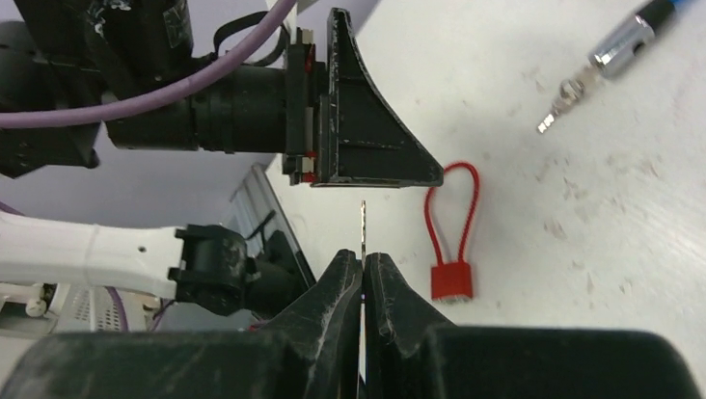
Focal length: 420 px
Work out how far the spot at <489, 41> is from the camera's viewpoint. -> 441 mm
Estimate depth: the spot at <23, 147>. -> 245 mm
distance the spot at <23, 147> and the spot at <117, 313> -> 629 mm
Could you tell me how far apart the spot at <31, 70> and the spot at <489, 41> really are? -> 394 mm
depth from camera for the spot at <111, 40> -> 206 mm
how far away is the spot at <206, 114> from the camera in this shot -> 257 mm
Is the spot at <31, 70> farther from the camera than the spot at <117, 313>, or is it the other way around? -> The spot at <117, 313>
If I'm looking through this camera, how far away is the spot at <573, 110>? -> 340 mm
